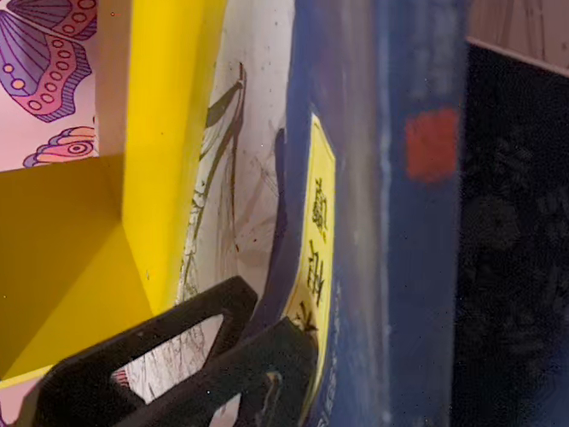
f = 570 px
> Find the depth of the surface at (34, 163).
81.5 centimeters.
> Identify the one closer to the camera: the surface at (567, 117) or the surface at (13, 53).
The surface at (567, 117).
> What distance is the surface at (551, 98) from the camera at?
11.7 centimeters.
